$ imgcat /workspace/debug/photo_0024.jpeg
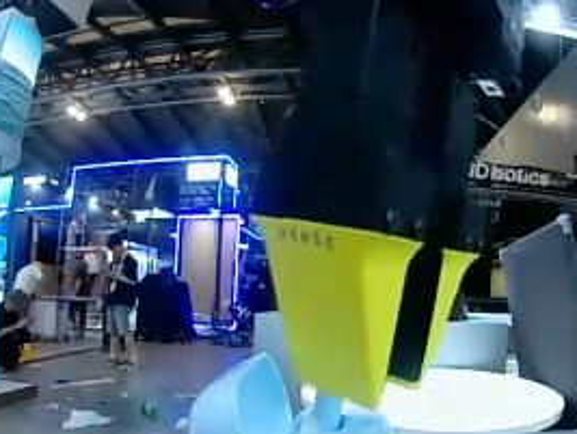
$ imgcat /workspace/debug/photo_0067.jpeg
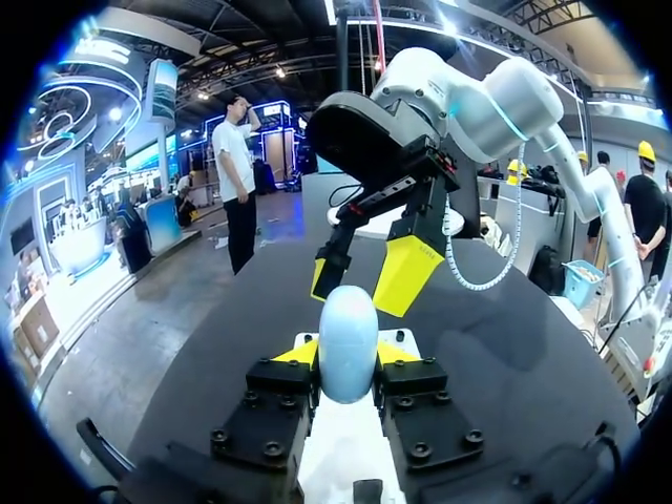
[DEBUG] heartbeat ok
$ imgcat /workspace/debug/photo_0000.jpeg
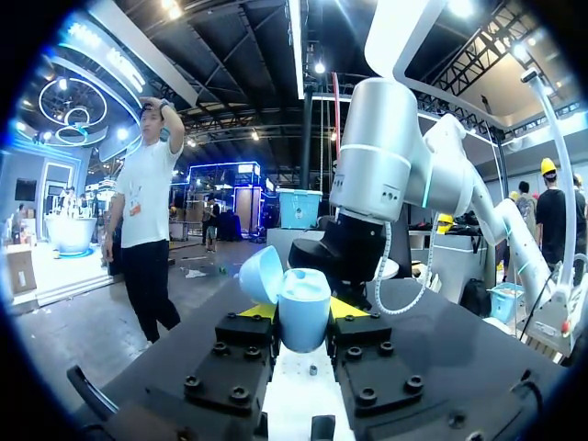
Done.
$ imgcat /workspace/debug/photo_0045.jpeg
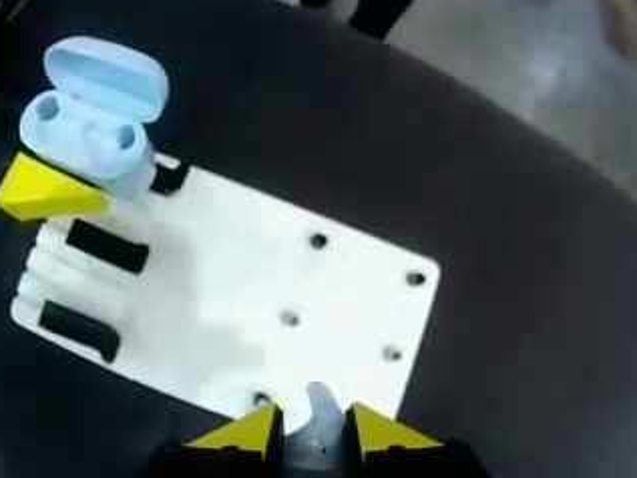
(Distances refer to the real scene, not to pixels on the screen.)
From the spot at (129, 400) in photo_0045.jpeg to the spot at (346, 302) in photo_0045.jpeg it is 173 millimeters.
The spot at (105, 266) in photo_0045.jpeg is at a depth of 275 millimeters.
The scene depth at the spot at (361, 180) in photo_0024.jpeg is 69 millimeters.
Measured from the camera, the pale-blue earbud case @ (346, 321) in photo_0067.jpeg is 73 millimeters away.
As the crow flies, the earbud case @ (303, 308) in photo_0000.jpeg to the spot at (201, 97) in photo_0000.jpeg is 7209 millimeters.
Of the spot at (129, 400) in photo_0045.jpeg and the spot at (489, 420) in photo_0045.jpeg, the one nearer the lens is the spot at (129, 400) in photo_0045.jpeg.
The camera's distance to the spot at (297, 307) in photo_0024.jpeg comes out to 84 millimeters.
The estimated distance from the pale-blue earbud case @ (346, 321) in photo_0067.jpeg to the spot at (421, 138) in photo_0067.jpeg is 125 millimeters.
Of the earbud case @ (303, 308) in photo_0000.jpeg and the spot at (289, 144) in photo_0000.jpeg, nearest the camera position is the earbud case @ (303, 308) in photo_0000.jpeg.
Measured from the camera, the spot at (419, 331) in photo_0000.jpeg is 294 millimeters away.
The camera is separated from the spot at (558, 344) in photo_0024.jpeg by 947 millimeters.
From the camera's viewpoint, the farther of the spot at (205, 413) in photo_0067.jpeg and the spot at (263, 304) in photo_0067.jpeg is the spot at (263, 304) in photo_0067.jpeg.
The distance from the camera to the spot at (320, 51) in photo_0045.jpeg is 344 millimeters.
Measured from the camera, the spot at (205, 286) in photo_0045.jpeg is 287 millimeters away.
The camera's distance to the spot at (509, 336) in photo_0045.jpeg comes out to 328 millimeters.
